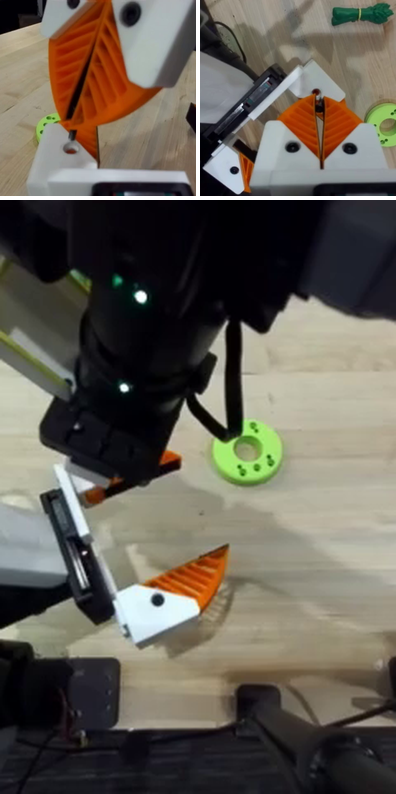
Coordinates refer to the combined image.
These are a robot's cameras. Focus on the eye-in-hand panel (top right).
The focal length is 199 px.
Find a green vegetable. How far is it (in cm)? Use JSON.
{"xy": [362, 13], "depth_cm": 32.6}
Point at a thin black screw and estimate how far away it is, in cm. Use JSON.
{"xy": [318, 102], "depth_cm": 18.6}
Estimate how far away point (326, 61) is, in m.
0.376
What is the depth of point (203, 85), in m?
0.148
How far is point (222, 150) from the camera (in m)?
0.220
